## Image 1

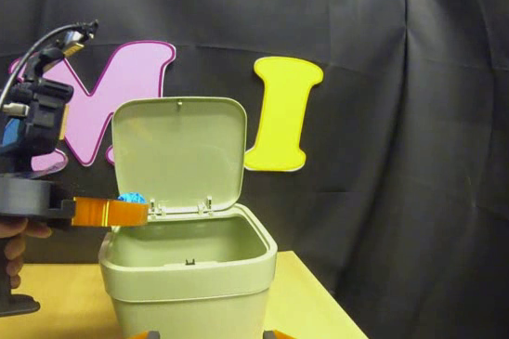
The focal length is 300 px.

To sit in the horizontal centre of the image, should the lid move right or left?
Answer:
Right
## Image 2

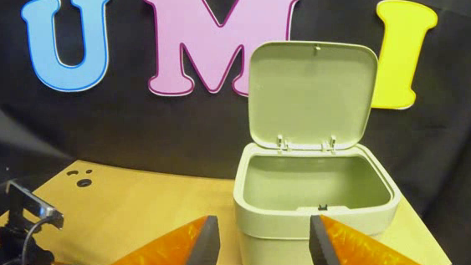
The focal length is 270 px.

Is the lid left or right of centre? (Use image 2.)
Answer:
Right
